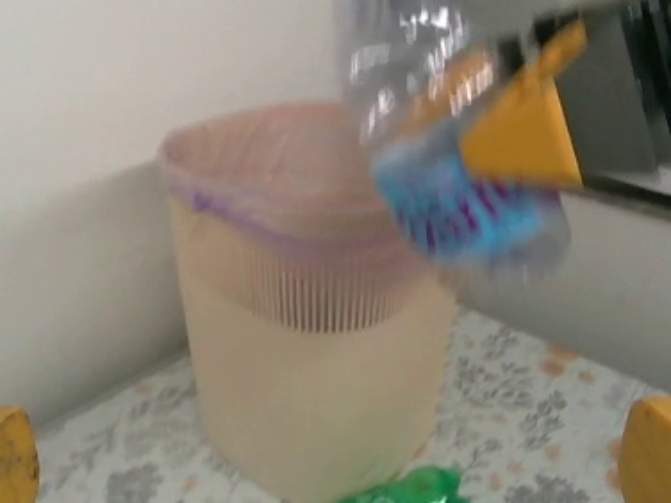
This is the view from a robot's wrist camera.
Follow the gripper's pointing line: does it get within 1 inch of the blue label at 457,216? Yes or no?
no
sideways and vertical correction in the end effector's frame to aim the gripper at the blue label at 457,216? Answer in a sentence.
It's 2.0 inches to the right and 2.2 inches down.
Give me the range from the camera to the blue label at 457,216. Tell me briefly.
Close to 10.5 inches.
